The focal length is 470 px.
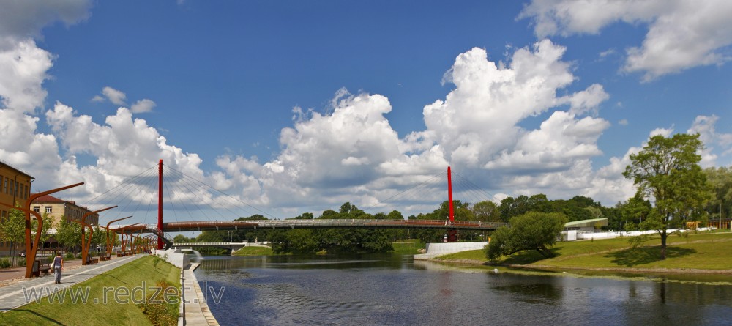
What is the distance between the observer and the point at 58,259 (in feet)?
97.5

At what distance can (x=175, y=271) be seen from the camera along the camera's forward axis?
7475 centimetres

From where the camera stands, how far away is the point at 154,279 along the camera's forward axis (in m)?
52.2

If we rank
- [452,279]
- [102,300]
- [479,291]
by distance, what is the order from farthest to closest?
[452,279] → [479,291] → [102,300]

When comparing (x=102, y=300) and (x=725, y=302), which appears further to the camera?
(x=725, y=302)

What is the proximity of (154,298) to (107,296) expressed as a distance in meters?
5.32

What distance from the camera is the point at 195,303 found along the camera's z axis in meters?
37.8

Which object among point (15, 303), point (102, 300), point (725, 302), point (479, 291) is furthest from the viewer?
point (479, 291)

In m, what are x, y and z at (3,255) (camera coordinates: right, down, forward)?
(-60.09, 15.28, 77.88)

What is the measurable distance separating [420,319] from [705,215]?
55.6 meters

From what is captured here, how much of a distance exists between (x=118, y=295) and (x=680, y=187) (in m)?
73.7

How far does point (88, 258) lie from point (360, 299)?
119 ft

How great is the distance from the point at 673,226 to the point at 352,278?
160 feet

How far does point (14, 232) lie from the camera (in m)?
57.3

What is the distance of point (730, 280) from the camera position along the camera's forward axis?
54.3 metres

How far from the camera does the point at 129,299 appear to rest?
101ft

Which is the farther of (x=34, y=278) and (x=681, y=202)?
(x=681, y=202)

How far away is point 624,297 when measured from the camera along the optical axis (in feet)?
146

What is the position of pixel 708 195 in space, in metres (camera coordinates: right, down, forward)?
(50.15, 4.83, 68.88)

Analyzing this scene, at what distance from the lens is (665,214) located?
70500mm

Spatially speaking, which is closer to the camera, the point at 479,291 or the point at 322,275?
the point at 479,291

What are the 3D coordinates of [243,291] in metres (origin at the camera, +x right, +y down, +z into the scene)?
(-14.47, 15.20, 55.47)

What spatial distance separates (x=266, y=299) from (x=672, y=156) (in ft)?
210
